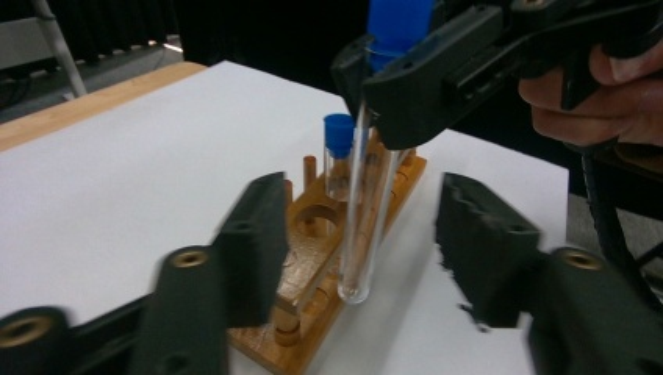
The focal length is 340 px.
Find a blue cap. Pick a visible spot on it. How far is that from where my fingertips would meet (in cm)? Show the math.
Where the fingertips would meet: at (360, 210), depth ≈ 11.4 cm
Blue cap: at (340, 122), depth ≈ 17.2 cm
Ahead = object depth - fingertip depth = 17.2 - 11.4 = 5.8 cm
Right of the fingertips ≈ -0.5 cm
Down from the fingertips ≈ -4.1 cm
Distance = √(ahead² + right² + down²) = √(5.8² + (-0.5)² + (-4.1)²) = 7.1 cm
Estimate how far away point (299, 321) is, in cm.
18.8
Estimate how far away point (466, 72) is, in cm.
8.9
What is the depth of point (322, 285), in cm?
22.4
